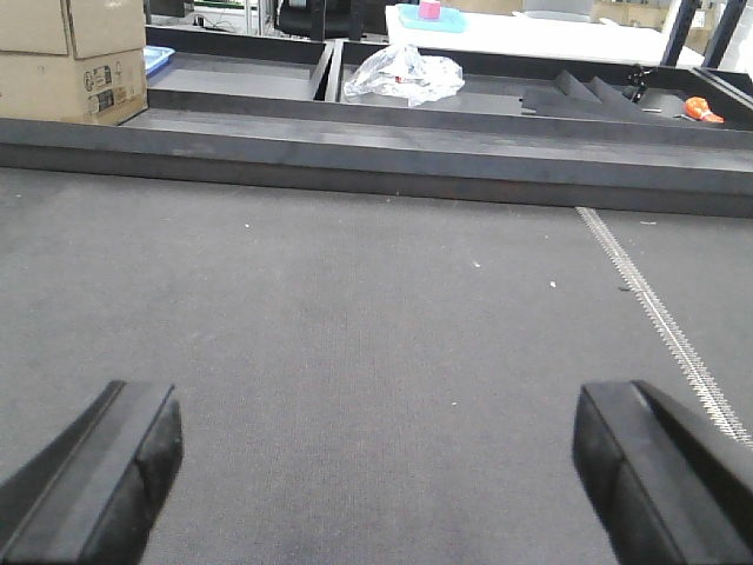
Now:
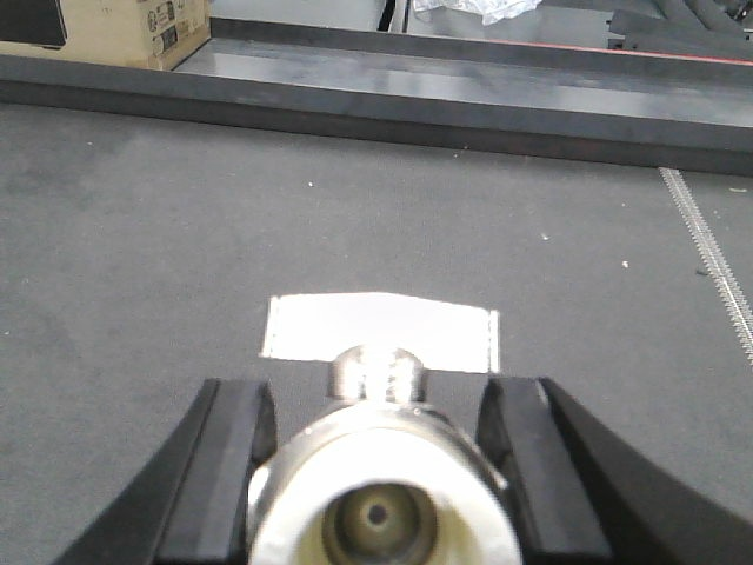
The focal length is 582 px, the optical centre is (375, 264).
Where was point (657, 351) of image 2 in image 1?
[590, 356]
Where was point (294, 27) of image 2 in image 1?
[230, 97]
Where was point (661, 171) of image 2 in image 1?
[578, 209]
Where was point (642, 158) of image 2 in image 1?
[560, 198]
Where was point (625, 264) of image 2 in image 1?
[553, 284]
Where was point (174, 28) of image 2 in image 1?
[111, 92]
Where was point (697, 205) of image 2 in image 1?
[613, 235]
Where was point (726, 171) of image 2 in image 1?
[636, 207]
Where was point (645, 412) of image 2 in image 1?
hidden
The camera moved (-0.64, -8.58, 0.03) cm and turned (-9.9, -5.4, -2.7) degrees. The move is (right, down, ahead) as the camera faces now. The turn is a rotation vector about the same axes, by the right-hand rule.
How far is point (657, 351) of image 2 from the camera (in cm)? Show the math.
In image 1: (590, 356)
Lens distortion: small
Corrected for the turn = (590, 356) rotated by (9.9, 5.4, 2.7) degrees = (649, 268)
Shift in y = 268 - 351 = -83 px
Pixels from centre = 268 - 264 = 4 px
Depth = (focal length × move down - pixels from centre × move ahead) / shift = (582 × (-8.58) - 4 × 0.03) / (-83) = (-4993.56 - 0.12) / (-83) = -4993.68 / (-83) = 60.2 cm
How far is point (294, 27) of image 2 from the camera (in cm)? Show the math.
In image 1: (230, 97)
Lens distortion: small
Corrected for the turn = (230, 97) rotated by (9.9, 5.4, 2.7) degrees = (290, -20)
Shift in y = -20 - 27 = -47 px
Pixels from centre = -20 - 264 = -284 px
Depth = (focal length × move down - pixels from centre × move ahead) / shift = (582 × (-8.58) - (-284) × 0.03) / (-47) = (-4993.56 - (-8.52)) / (-47) = -4985.04 / (-47) = 106.1 cm
